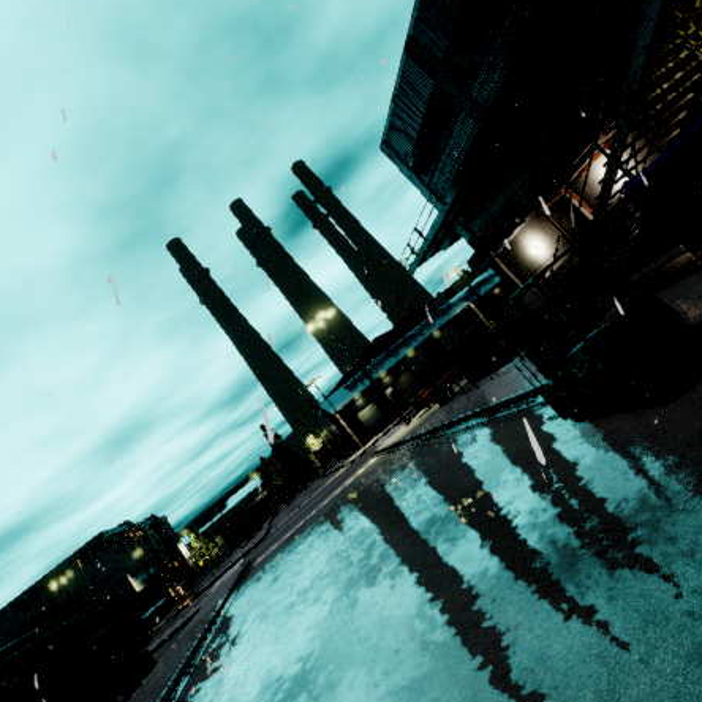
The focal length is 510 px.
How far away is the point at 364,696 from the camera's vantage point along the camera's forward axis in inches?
225

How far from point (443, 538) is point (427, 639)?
275cm

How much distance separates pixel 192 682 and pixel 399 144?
92.2ft

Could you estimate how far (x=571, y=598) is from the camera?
14.4ft

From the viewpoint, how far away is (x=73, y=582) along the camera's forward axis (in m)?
80.8

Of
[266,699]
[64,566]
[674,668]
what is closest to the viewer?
[674,668]

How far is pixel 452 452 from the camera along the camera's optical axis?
14615 millimetres

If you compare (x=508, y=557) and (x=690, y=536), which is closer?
(x=690, y=536)

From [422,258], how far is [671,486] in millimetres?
29480

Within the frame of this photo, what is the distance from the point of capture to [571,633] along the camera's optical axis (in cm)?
401

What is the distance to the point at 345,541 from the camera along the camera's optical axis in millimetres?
15204

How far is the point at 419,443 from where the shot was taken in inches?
909

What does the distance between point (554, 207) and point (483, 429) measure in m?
14.4

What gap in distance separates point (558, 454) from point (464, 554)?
6.77 ft

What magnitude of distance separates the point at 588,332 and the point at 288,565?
1658 cm

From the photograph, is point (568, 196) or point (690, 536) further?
point (568, 196)

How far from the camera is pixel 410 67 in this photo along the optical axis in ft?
82.7

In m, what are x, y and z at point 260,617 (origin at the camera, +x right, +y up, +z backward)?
(-2.53, -7.36, -14.85)

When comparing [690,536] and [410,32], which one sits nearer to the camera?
[690,536]

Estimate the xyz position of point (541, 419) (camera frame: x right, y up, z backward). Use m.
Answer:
(3.83, -1.33, -10.30)

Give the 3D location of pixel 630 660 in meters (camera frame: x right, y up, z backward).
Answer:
(1.75, -1.92, -3.35)

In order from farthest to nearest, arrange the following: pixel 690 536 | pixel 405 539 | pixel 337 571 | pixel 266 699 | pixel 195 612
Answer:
pixel 195 612 > pixel 337 571 > pixel 405 539 > pixel 266 699 > pixel 690 536

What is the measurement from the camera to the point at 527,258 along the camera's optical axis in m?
27.9
